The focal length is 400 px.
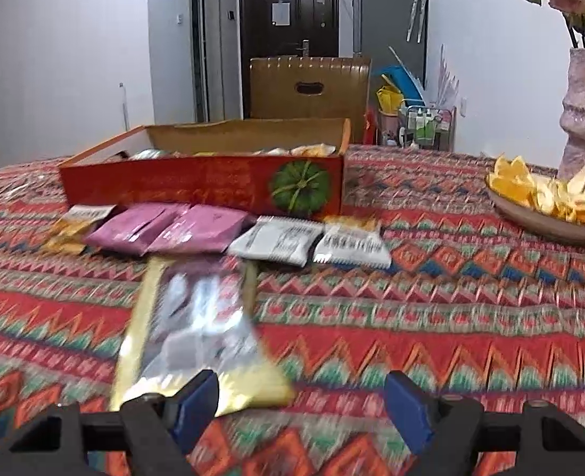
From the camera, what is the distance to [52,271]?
31.9 cm

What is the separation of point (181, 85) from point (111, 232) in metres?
3.24

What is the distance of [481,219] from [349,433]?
310mm

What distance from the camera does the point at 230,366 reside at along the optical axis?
198mm

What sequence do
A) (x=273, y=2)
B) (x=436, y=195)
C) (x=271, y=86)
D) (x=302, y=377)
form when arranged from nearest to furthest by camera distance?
(x=302, y=377), (x=436, y=195), (x=271, y=86), (x=273, y=2)

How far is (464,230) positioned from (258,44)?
472.1 centimetres

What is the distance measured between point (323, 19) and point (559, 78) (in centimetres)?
406.0

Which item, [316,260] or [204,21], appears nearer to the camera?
[316,260]

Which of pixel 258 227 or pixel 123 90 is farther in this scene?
pixel 123 90

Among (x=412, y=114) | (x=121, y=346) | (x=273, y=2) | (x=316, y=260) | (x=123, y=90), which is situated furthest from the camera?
(x=273, y=2)

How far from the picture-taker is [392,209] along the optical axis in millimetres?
420

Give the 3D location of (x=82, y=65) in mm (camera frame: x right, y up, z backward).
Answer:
(-1641, 1397, -2593)

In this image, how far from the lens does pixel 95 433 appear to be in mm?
76

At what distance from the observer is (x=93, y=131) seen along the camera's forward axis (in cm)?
282.7

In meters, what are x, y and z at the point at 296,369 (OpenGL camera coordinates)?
(0.002, -0.073, -0.212)

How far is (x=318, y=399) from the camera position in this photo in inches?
7.53

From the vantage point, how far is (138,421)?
0.247 feet

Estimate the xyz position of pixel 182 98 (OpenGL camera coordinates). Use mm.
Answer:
(-954, 1232, -3237)

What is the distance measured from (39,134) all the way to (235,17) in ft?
8.73

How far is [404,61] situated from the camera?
2750mm

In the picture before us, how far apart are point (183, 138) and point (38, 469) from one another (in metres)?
0.59

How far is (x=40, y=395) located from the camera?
7.34 inches

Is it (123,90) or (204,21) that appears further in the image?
(204,21)
